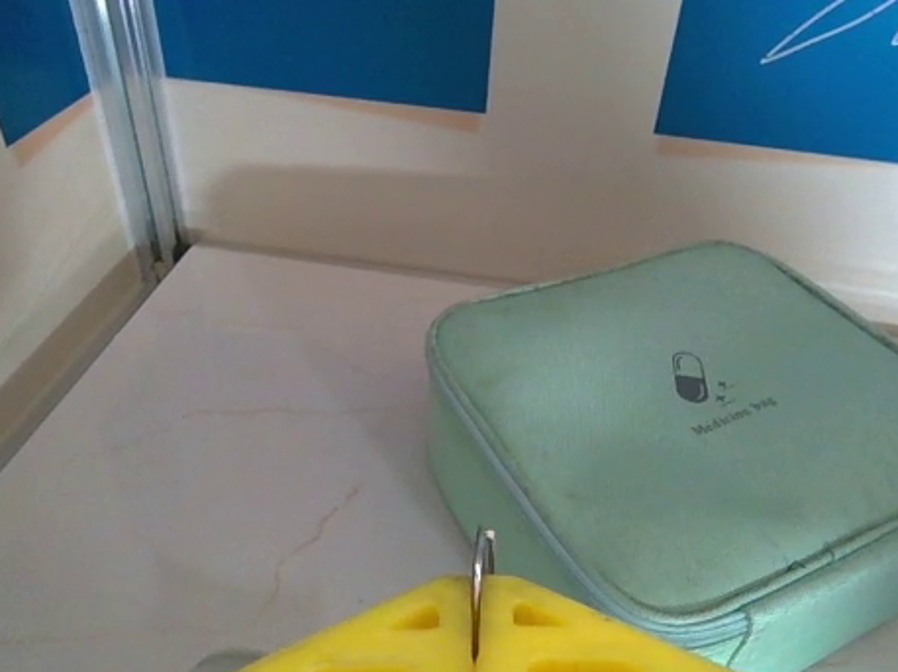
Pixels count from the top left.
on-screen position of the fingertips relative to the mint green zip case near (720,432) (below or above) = Below.
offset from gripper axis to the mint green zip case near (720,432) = Right 12cm, then down 14cm.
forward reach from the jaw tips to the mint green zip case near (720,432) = 25cm.
